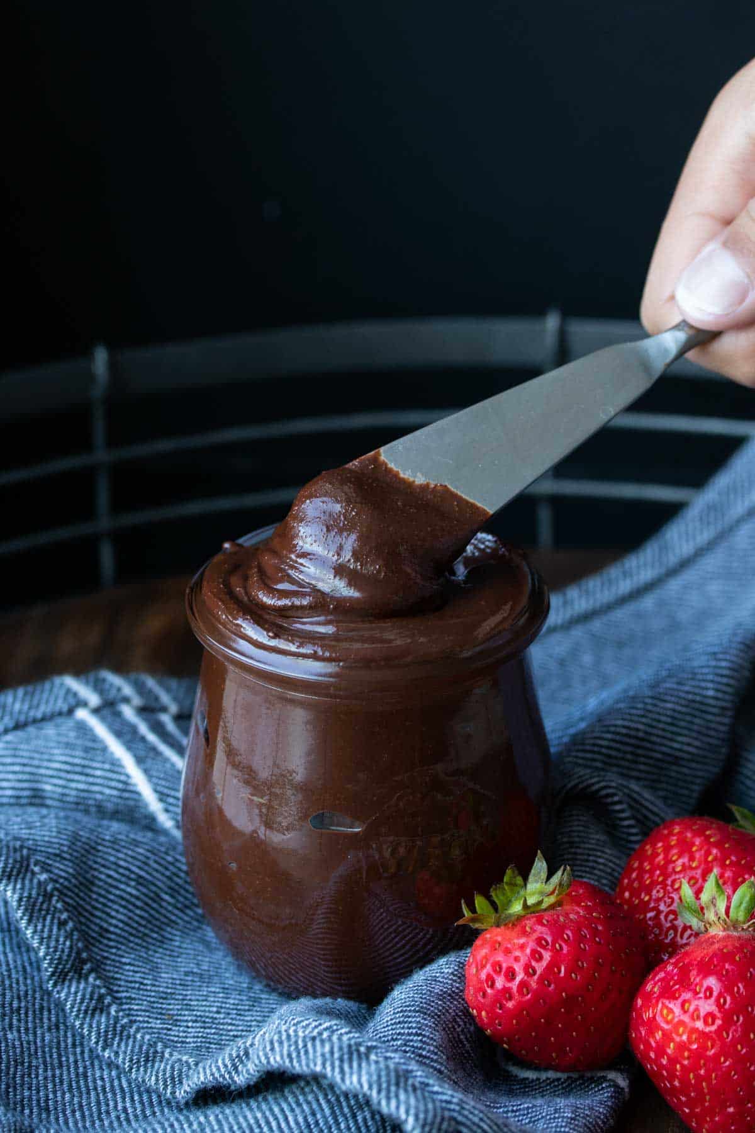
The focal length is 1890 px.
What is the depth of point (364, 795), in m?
0.35
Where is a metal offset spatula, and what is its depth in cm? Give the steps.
Position in the image: (536, 419)
Edges: (412, 478), (713, 331)
Span in the image = √((713 − 412)² + (478 − 331)²) = 335 px
Actual span ≈ 6.4 cm
Distance from the camera = focal length × actual span / span in the image = 1890 × 6.4 / 335 = 36.1 cm
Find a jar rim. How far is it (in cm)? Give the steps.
Position in the image: (355, 670)
Edges: (196, 636), (529, 642)
Span in the image = √((529 − 196)² + (642 − 636)²) = 333 px
Actual span ≈ 6.0 cm
Distance from the camera = focal length × actual span / span in the image = 1890 × 6.0 / 333 = 34.1 cm
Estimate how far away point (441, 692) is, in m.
0.34
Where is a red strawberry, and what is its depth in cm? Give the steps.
Position in the image: (553, 969)
Edges: (513, 867), (583, 1069)
Span in the image = √((583 − 513)² + (1069 − 867)²) = 214 px
Actual span ≈ 3.8 cm
Distance from the camera = focal length × actual span / span in the image = 1890 × 3.8 / 214 = 33.6 cm
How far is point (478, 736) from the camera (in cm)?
35.2
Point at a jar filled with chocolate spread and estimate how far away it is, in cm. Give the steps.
Position in the image: (362, 730)
Edges: (321, 992), (394, 471)
Span in the image = √((394 − 321)² + (992 − 471)²) = 526 px
Actual span ≈ 9.8 cm
Distance from the camera = focal length × actual span / span in the image = 1890 × 9.8 / 526 = 35.2 cm
